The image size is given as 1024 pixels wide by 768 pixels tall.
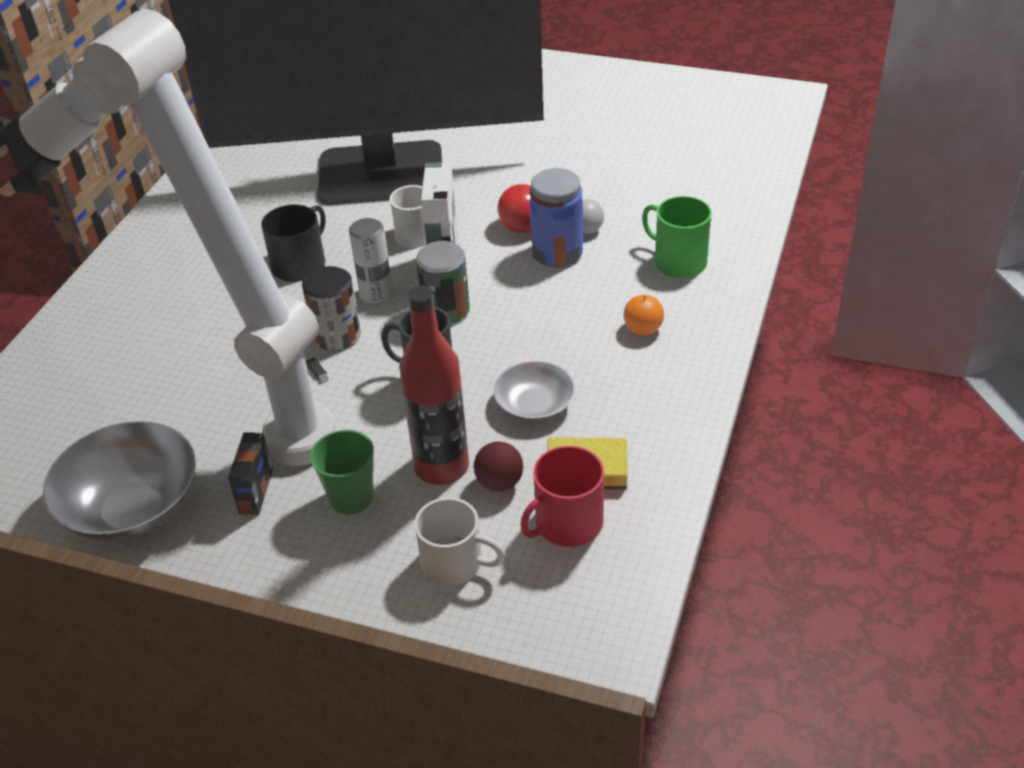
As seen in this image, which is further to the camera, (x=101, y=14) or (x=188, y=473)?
(x=101, y=14)

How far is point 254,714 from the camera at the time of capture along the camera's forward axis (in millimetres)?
1457

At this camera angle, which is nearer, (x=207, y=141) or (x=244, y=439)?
(x=244, y=439)

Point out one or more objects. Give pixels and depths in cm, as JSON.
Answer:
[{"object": "jar", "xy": [556, 217], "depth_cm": 188.9}, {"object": "USB stick", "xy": [317, 369], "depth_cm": 180.4}]

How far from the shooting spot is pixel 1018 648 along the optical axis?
219.1 cm

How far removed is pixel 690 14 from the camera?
3929 mm

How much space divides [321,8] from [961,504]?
1.534 meters

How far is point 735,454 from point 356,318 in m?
1.034

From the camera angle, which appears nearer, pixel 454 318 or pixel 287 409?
pixel 287 409

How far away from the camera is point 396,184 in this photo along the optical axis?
213.4cm

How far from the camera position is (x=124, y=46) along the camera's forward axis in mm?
1309

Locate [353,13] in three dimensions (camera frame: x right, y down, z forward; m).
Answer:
(-0.253, -0.591, 1.960)

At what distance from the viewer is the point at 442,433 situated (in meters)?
1.575

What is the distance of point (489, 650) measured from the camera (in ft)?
4.760

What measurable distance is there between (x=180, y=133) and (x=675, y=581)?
78.9 cm

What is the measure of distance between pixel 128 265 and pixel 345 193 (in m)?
0.382

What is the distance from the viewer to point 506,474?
1586 mm

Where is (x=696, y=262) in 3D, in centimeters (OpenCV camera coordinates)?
(28.8, -18.9, 191.5)
